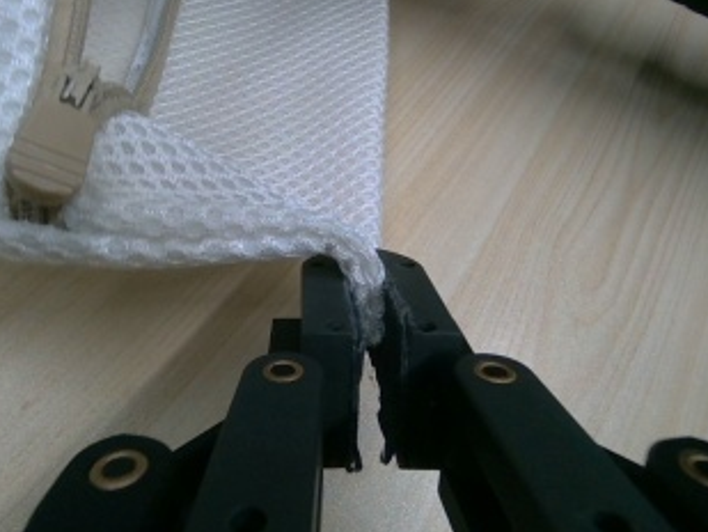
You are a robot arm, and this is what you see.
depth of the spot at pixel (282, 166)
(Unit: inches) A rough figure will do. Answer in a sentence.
The distance from the camera to the spot at pixel (282, 166) is 5 in.
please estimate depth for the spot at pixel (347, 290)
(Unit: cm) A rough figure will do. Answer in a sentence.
The camera is separated from the spot at pixel (347, 290) by 9 cm.
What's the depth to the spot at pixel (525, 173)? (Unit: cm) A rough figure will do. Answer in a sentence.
The spot at pixel (525, 173) is at a depth of 18 cm.
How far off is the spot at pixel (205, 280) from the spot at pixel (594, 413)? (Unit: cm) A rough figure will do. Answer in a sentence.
The straight-line distance between the spot at pixel (594, 413) and the spot at pixel (205, 280) is 11 cm.
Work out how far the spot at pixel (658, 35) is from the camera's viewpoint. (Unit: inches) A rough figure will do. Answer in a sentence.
The spot at pixel (658, 35) sits 10 in from the camera.
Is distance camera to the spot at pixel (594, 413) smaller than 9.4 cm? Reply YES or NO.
NO
